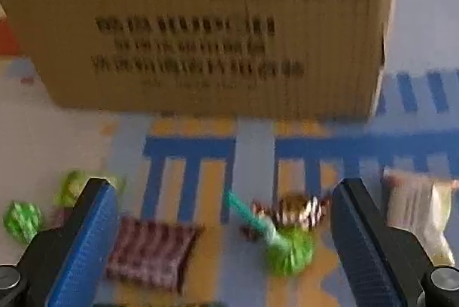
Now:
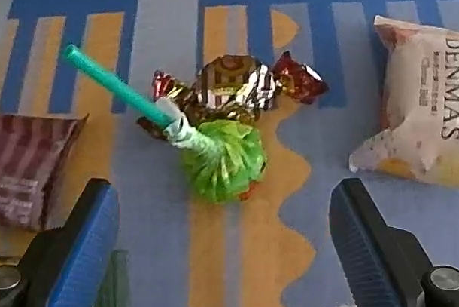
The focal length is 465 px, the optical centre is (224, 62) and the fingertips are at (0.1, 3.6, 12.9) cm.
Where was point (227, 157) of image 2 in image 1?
[294, 249]
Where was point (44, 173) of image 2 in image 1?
[178, 257]
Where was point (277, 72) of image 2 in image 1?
[322, 203]
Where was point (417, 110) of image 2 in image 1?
[402, 226]
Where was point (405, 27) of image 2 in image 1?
[402, 176]
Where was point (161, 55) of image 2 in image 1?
[250, 189]
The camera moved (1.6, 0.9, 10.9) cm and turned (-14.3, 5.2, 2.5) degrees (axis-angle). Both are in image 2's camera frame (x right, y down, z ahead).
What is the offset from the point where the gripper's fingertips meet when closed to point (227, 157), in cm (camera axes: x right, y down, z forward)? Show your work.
In image 1: (294, 249)
Lens distortion: too large to triangulate
Depth ~ 12.9 cm
Right of the camera = (x - centre x) * depth / focal length = (227 - 224) * 12.9 / 465 = 0.1 cm
Down from the camera = (y - centre y) * depth / focal length = (157 - 62) * 12.9 / 465 = 2.6 cm
Offset = (right, down, depth) - fingertips = (0.1, 2.6, 12.9) - (0.1, 3.6, 12.9) = (0.0, -1.0, 0.0) cm
Between the fingers? yes
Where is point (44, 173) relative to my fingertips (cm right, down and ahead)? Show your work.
In image 1: (178, 257)
Lens distortion: too large to triangulate
Depth ~ 14.4 cm
Right of the camera ~ -6.0 cm
Down from the camera ~ 3.7 cm
Offset = (right, down, depth) - fingertips = (-6.0, 3.7, 14.4) - (0.1, 3.6, 12.9) = (-6.1, 0.1, 1.5) cm
Between the fingers? no
